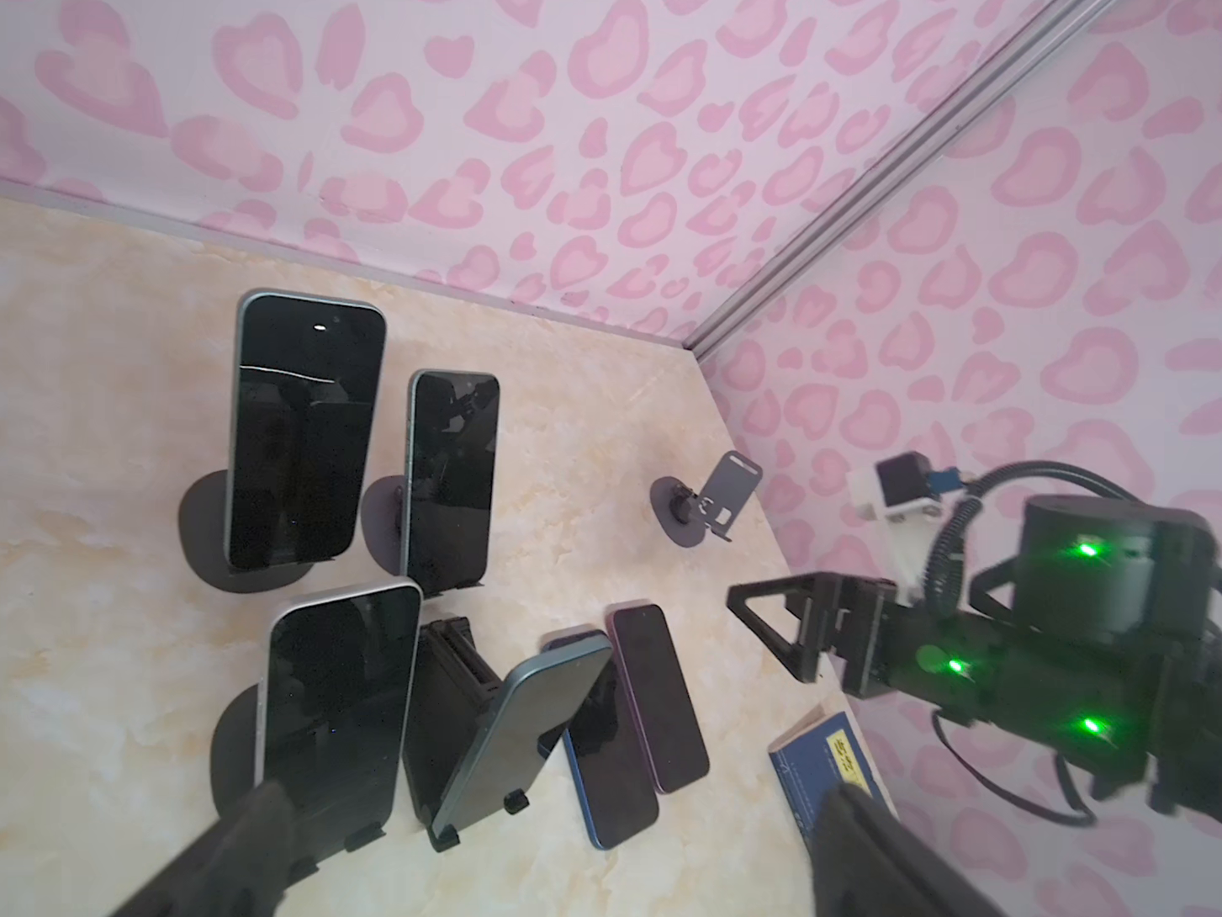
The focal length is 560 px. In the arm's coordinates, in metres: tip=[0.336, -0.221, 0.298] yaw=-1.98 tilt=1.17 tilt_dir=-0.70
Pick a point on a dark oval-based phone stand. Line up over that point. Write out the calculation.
Dark oval-based phone stand: at (205, 495)
Going straight down, the gripper lands at: (219, 891)
Gap right in the image ≈ -0.070 m
Gap up in the image ≈ 0.199 m
Image right, in the arm's axes = (cos(yaw), sin(yaw)) = (cos(-1.98), sin(-1.98)) = (-0.398, -0.917)
Image up, in the arm's axes = (-sin(yaw), cos(yaw)) = (0.917, -0.398)
Move = gap right × image right + gap up × image up = -0.070 × (-0.398, -0.917) + 0.199 × (0.917, -0.398) = (0.210, -0.015) m
New position = tip + move = (0.336, -0.221) + (0.210, -0.015) = (0.546, -0.236) m
Length of the move = √(0.210² + (-0.015)²) = 0.211 m
Lined up before the move (within 0.02 m)? 0.211 ≥ 0.02, so no
